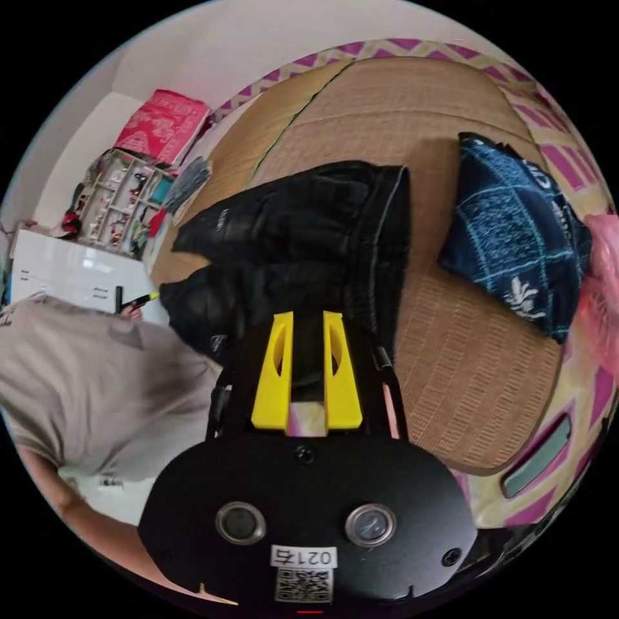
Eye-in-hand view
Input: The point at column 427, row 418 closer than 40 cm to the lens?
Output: Yes
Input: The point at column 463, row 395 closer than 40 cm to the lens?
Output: Yes
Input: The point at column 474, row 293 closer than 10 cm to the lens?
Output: No
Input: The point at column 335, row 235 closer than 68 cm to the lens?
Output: Yes
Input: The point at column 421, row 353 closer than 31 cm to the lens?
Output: Yes
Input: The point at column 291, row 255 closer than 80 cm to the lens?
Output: Yes
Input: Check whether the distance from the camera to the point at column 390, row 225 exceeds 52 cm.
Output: No
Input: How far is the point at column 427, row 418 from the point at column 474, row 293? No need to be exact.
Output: I get 19 cm.
